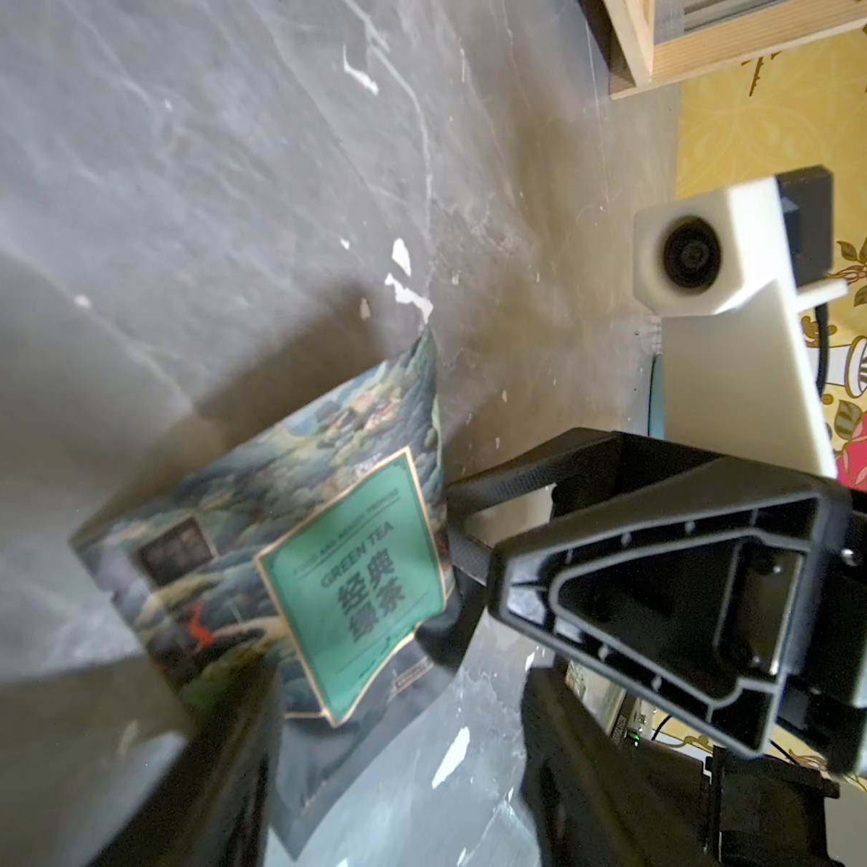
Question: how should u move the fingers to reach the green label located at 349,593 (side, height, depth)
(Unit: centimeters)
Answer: left by 1.0 centimetres, then up by 0.4 centimetres, then forward by 2.1 centimetres

